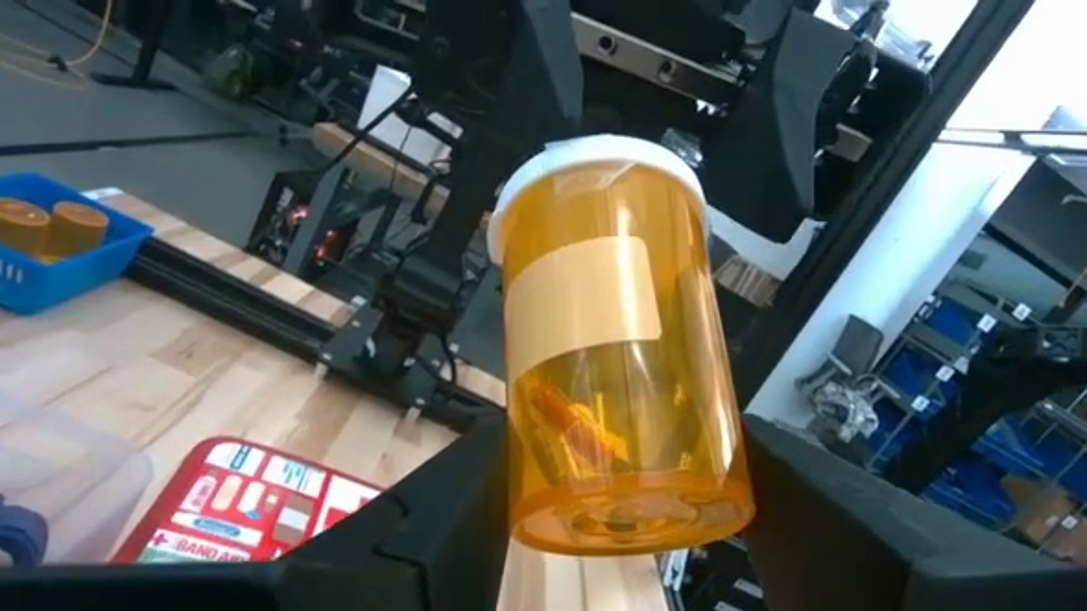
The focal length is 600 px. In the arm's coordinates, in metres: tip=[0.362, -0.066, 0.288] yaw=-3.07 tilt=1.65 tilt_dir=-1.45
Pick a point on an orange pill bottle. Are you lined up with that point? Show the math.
Orange pill bottle: at (615, 360)
Going straight down, the gripper lands at: (629, 442)
Error right in the image: about -0.013 m
Error up in the image: about -0.012 m (measured in the arm's xy plane; from this camera angle, the point appears above the landing spot)
Image right, in the arm's axes = (cos(yaw), sin(yaw)) = (cos(-3.07), sin(-3.07)) = (-0.997, -0.072)
Image up, in the arm's axes = (-sin(yaw), cos(yaw)) = (0.072, -0.997)
Move = error right * image right + error up * image up = -0.013 * (-0.997, -0.072) + (-0.012) * (0.072, -0.997) = (0.012, 0.013) m
New position = tip + move = (0.362, -0.066) + (0.012, 0.013) = (0.374, -0.053) m
Length of the move = sqrt(0.012^2 + 0.013^2) = 0.018 m
Lined up (within 0.02 m)? 0.018 < 0.02, so yes
